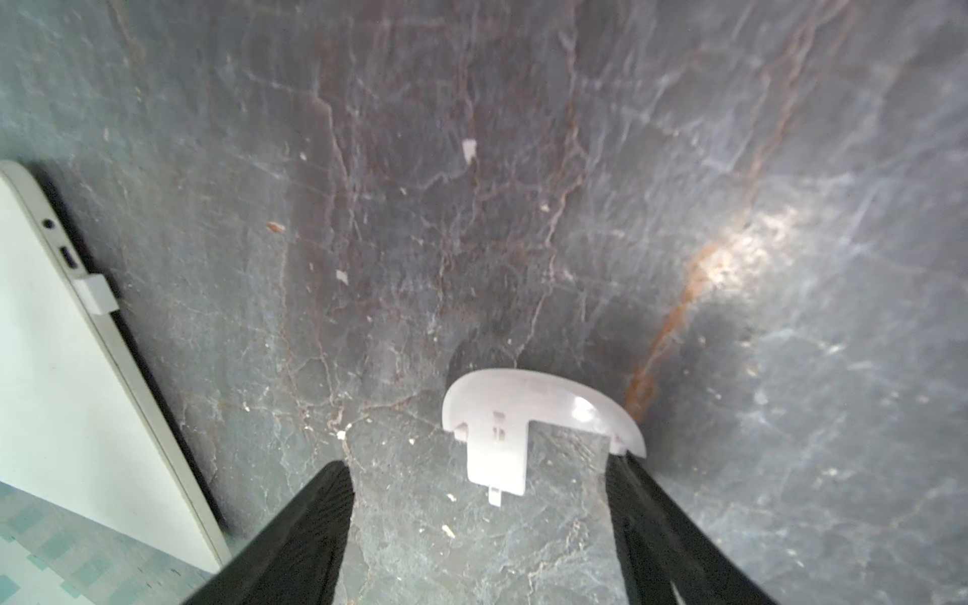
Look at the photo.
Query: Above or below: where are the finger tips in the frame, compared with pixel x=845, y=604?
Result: above
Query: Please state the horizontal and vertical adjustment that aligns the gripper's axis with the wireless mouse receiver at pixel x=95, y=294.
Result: 15.5 cm left / 2.6 cm up
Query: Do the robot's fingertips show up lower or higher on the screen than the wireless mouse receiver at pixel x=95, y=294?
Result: lower
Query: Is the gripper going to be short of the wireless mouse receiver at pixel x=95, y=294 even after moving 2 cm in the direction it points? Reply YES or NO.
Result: YES
